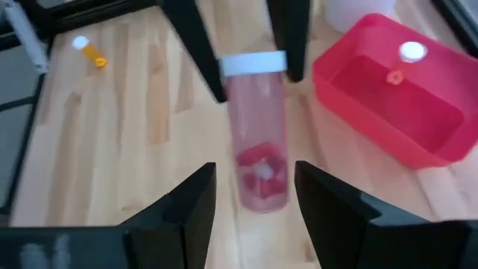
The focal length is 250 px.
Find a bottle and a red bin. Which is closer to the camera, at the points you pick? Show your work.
Bottle: pixel (411, 51), depth ~ 28.9 cm
Red bin: pixel (388, 112), depth ~ 33.0 cm
Compare the depths: 28.9 < 33.0
Closer to the camera: bottle
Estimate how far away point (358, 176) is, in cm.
30.7
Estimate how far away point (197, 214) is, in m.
0.073
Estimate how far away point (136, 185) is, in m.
0.365
